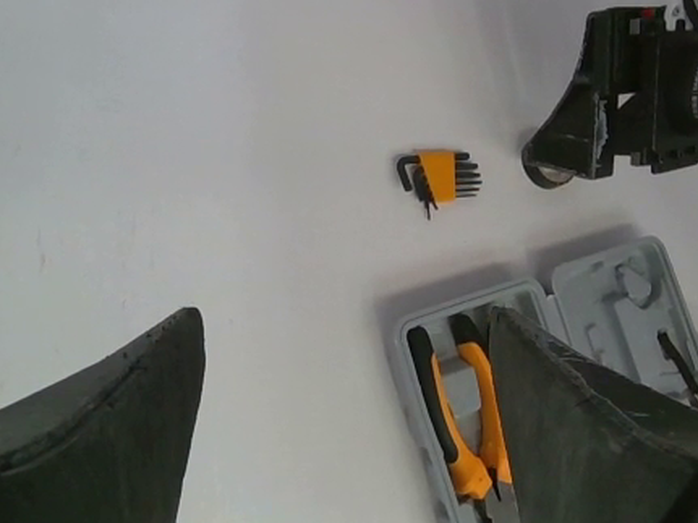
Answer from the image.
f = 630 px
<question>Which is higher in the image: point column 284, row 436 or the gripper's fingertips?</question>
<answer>The gripper's fingertips.</answer>
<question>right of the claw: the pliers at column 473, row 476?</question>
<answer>Yes.</answer>
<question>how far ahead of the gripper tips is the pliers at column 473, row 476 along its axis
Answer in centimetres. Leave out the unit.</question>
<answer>5.1</answer>
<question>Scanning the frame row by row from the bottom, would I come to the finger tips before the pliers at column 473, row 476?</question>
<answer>No.</answer>
